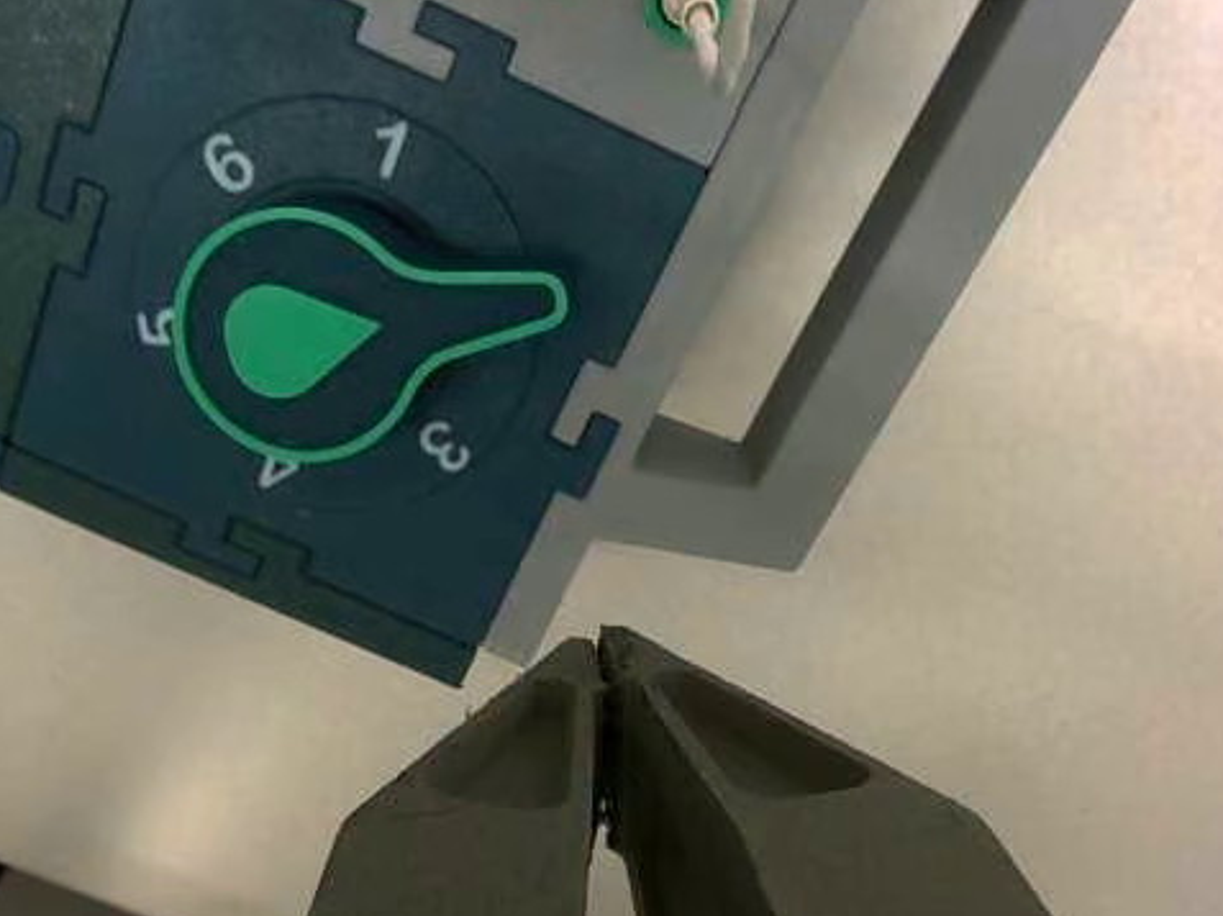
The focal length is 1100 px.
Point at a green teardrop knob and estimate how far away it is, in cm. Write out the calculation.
Position in the image: (314, 339)
Endpoints: (325, 464), (387, 247)
Size in pixels = sqrt((387 - 325)^2 + (464 - 247)^2) = 226 px
Actual size ≈ 3.7 cm
Depth = focal length * actual size / size in pixels = 1100 * 3.7 / 226 = 18.0 cm
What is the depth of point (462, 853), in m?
0.064
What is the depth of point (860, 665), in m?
0.299
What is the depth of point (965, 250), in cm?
17.9
